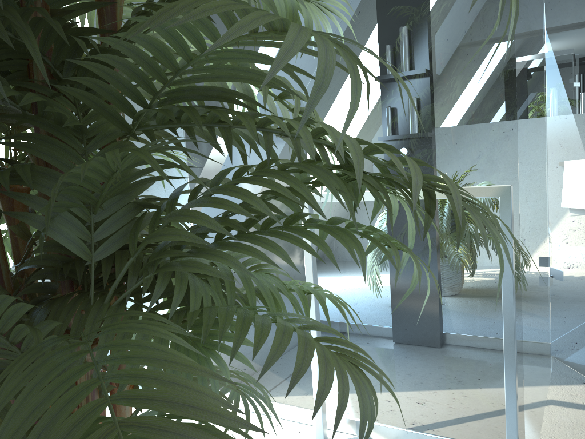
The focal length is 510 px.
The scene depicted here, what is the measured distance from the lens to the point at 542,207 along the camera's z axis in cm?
230

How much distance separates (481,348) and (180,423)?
1.40m

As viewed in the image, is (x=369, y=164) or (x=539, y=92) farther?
(x=539, y=92)

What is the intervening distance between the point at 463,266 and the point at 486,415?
462 mm

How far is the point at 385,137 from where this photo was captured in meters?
1.60

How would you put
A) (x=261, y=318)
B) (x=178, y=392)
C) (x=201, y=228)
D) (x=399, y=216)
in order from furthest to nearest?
(x=399, y=216) → (x=201, y=228) → (x=261, y=318) → (x=178, y=392)

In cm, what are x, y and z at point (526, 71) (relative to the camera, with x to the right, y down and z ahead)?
(105, -66, 227)

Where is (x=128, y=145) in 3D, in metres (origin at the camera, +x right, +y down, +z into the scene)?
(-0.18, -0.08, 0.57)

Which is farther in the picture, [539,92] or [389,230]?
[539,92]

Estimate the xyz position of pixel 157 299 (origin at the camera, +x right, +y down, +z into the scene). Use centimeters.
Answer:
(-14, 9, 54)

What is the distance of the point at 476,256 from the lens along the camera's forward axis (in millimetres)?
1502

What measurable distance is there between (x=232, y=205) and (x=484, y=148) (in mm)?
1173

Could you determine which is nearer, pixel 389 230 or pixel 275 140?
pixel 389 230

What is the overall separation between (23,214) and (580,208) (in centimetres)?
213

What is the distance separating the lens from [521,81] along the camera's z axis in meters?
2.29

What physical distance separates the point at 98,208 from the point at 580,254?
2097mm

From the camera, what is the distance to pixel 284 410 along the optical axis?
1.92 meters

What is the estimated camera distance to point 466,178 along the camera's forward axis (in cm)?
149

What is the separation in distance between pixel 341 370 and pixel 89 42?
42 centimetres

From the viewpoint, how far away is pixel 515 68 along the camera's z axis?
1.39 m

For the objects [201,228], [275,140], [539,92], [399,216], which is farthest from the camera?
[539,92]

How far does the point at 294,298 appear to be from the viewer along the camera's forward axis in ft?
1.96

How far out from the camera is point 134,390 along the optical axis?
324 millimetres
